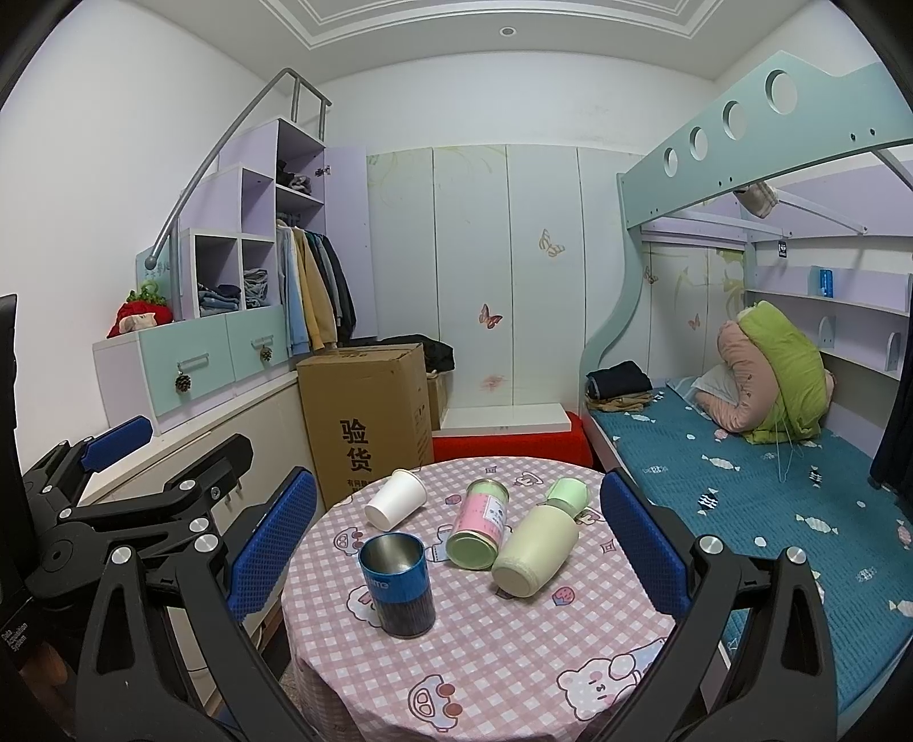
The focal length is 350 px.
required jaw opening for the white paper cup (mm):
60
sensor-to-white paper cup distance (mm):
516
